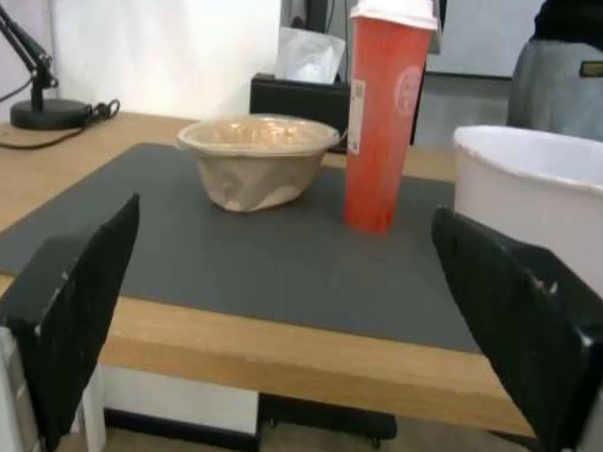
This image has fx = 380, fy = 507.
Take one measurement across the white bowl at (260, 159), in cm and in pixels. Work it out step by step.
Actual size ~ 12.5 cm
Edges: (254, 115), (268, 206)
Apparent size = sqrt((268 - 254)**2 + (206 - 115)**2) = 92 px
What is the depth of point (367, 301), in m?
0.32
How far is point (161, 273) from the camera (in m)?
0.34
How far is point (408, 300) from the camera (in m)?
0.32
